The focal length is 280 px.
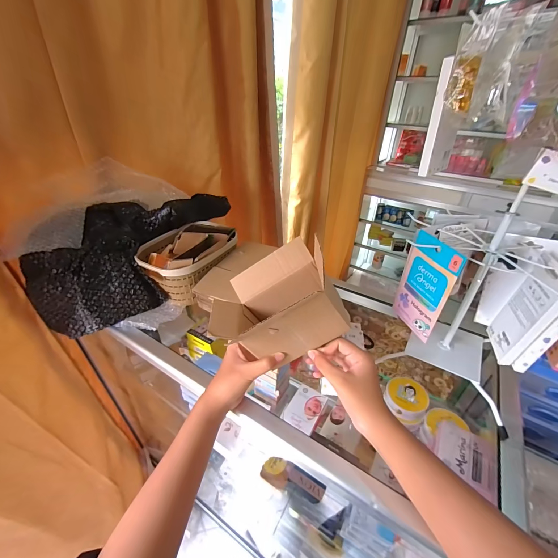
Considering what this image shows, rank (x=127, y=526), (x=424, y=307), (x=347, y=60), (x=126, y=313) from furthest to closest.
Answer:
(x=347, y=60) > (x=126, y=313) > (x=424, y=307) > (x=127, y=526)

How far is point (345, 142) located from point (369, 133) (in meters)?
0.249

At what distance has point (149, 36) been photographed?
2.013 ft

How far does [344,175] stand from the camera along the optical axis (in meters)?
1.427

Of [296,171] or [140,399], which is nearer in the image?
[140,399]

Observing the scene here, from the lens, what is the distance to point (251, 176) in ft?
2.947

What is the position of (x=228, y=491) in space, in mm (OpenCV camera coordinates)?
(-208, 884, 1143)

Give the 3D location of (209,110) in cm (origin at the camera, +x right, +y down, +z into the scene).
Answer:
(-19.0, -46.0, 75.1)

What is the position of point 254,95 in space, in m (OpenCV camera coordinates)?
(-0.067, -0.514, 0.770)

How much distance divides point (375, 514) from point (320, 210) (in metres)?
1.177

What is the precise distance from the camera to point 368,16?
3.526ft

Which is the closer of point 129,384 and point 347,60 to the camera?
point 129,384

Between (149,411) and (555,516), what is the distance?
1135 millimetres

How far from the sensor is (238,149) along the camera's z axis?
0.868 metres

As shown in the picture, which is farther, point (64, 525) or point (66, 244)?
point (64, 525)

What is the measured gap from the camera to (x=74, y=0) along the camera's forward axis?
519 millimetres

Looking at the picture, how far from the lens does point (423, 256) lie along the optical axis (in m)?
0.372

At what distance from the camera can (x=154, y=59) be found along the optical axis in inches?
25.35

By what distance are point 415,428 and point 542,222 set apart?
135.0 cm

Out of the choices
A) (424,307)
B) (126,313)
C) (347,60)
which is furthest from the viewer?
(347,60)

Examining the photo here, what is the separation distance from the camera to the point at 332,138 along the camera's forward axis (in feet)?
3.777

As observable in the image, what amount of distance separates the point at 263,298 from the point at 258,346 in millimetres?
80

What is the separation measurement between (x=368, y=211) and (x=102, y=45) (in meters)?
1.846
